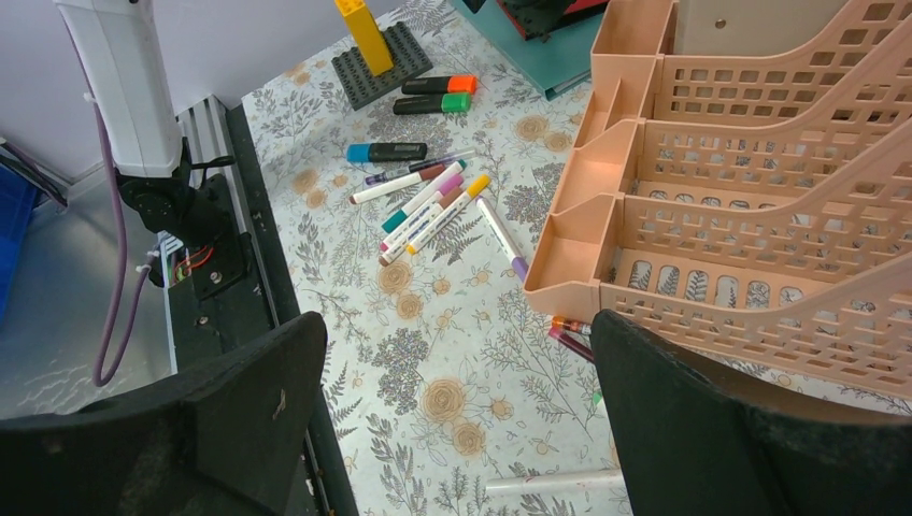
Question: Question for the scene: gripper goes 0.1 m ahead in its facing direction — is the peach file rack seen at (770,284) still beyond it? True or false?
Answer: True.

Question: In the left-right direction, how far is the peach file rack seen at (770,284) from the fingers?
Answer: Right: 0.262 m.

